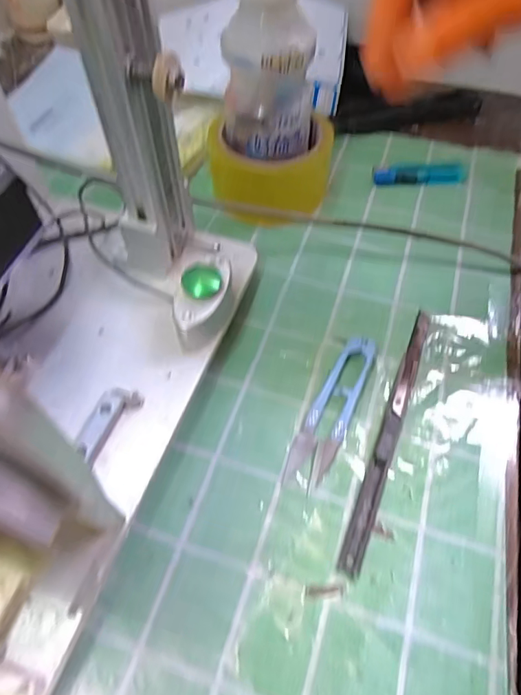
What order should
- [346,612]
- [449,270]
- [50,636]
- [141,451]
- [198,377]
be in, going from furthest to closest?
1. [449,270]
2. [198,377]
3. [141,451]
4. [346,612]
5. [50,636]

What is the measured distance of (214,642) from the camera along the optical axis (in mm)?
213

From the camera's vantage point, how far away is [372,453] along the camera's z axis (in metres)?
0.26

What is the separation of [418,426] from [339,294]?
0.10 m

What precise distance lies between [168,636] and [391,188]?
0.36 m

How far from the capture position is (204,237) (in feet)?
1.06

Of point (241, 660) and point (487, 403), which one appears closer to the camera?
point (241, 660)

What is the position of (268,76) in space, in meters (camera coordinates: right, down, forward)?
(0.005, -0.173, 0.296)

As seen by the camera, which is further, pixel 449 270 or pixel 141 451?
pixel 449 270

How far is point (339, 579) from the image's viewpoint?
0.746ft

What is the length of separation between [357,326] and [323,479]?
4.26 inches

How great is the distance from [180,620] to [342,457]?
0.12m

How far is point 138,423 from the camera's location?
0.827ft

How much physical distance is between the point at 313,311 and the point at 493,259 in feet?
0.46

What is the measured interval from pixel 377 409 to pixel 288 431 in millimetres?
56

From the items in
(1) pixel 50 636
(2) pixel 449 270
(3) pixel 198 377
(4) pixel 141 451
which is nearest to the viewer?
(1) pixel 50 636

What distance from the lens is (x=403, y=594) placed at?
0.735 feet

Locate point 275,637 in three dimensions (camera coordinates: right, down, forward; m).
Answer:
(0.007, 0.134, 0.214)

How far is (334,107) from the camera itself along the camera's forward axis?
44.2 cm

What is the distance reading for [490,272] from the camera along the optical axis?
339mm

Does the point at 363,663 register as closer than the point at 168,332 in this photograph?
Yes

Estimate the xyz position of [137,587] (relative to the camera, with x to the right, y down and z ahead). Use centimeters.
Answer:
(-6.0, 11.7, 22.6)

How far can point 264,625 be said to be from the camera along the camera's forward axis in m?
0.22
